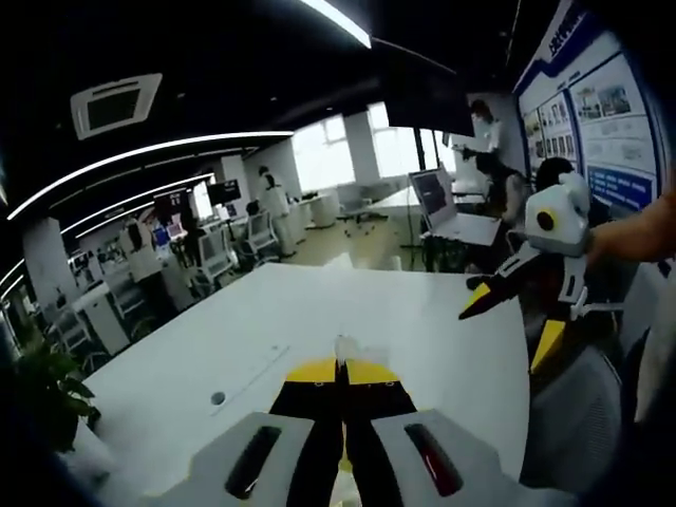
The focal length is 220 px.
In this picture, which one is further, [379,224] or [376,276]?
[379,224]

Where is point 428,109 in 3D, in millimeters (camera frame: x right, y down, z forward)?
(318, -531, 658)

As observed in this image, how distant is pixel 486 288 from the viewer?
211 millimetres

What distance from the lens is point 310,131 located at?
518.6 cm

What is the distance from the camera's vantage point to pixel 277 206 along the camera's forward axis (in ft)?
11.510

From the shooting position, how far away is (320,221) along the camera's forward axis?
4992 mm

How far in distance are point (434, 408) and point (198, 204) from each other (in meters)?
7.045

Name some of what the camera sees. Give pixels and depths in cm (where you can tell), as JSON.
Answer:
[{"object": "white table", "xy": [190, 349], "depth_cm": 55.8}, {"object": "laptop", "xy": [438, 201], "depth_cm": 89.4}, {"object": "grey chair", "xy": [576, 412]}]

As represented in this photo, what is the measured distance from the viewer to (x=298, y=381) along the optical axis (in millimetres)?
84

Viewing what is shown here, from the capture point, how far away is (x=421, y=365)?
1.316ft

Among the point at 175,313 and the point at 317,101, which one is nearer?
the point at 175,313

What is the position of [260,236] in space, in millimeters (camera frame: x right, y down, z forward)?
(-1219, -257, 3187)

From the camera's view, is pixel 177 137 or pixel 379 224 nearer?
pixel 177 137

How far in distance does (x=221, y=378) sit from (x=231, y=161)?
695.4 cm

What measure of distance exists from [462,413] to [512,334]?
24.4 centimetres

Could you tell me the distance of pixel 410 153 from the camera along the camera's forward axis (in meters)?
4.434

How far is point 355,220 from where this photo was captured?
492.8 centimetres

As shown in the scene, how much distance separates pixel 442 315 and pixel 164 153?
5.736 metres
